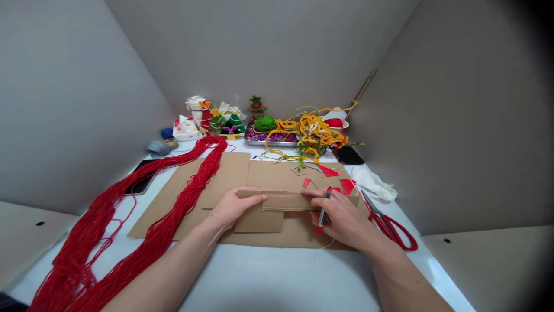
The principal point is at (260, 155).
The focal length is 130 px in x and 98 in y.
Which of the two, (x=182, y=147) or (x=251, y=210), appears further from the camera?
(x=182, y=147)

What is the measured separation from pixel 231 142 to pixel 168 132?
0.250 m

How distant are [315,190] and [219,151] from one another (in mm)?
346

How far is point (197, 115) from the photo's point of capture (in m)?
0.528

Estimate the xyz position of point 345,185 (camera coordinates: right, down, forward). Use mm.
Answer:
(239, 110, 378)

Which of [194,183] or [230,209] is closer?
[230,209]

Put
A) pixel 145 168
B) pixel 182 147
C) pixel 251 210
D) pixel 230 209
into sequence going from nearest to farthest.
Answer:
pixel 230 209 → pixel 251 210 → pixel 145 168 → pixel 182 147

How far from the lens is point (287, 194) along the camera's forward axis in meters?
0.279

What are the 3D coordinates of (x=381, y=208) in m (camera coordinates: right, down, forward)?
(0.302, 0.172, 0.336)

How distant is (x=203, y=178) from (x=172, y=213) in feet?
0.388

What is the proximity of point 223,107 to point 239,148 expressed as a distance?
23.1cm

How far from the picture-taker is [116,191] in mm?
343

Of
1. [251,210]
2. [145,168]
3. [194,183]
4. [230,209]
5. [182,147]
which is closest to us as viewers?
[230,209]

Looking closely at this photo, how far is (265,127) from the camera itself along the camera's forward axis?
0.541 m

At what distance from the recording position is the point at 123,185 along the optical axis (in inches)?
13.87

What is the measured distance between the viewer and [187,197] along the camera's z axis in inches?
12.73

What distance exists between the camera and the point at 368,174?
41.8cm

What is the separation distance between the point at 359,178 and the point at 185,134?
0.630 metres

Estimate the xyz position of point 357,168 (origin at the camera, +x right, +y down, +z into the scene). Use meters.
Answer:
(0.314, 0.053, 0.438)

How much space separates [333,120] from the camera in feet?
1.698

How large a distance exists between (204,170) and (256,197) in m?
0.206

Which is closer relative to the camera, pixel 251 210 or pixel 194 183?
pixel 251 210

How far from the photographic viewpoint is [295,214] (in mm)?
311
